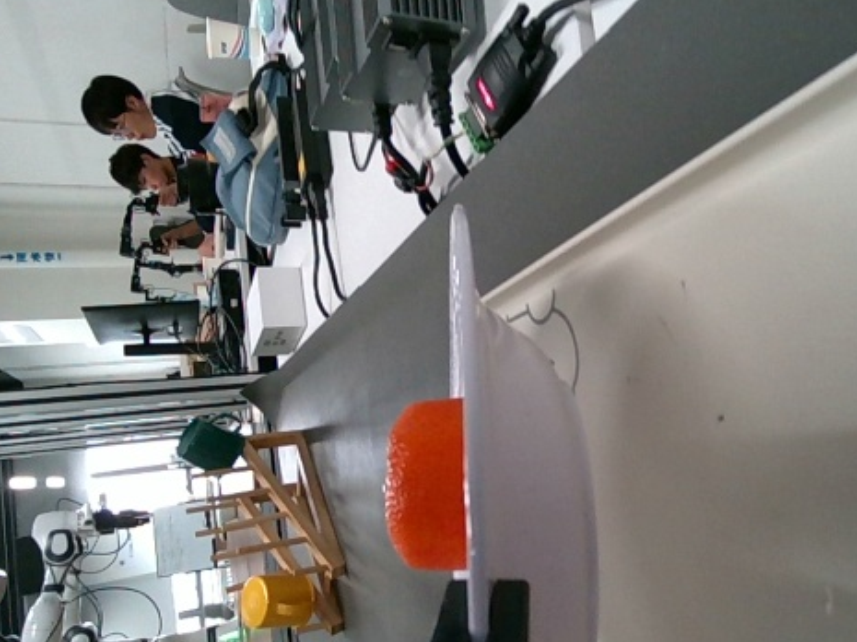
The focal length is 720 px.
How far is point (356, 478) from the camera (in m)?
0.77
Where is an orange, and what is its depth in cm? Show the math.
Location: (426, 443)
Opposite edges: (423, 401), (426, 569)
Span in pixels = √((426 − 423)² + (569 − 401)²) = 168 px
True span ≈ 4.9 cm
Distance from the camera = focal length × true span ÷ span in pixels = 720 × 4.9 ÷ 168 = 21.0 cm
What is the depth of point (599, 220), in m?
0.28
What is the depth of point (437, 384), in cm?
50.6
